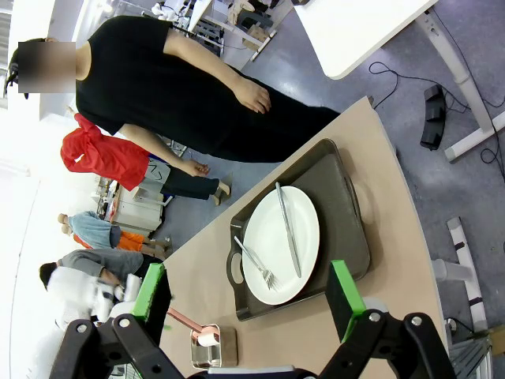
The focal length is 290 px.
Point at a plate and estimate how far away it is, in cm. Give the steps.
Position in the image: (265, 237)
Opposite edges: (277, 304), (284, 186)
Span in the image = √((284 - 277)² + (304 - 186)²) = 118 px
Real span ≈ 25.5 cm
Distance from the camera = focal length · real span / span in the image = 290 · 25.5 / 118 = 62.7 cm
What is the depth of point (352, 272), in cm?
45.6
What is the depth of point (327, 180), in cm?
56.3
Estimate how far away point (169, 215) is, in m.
4.37
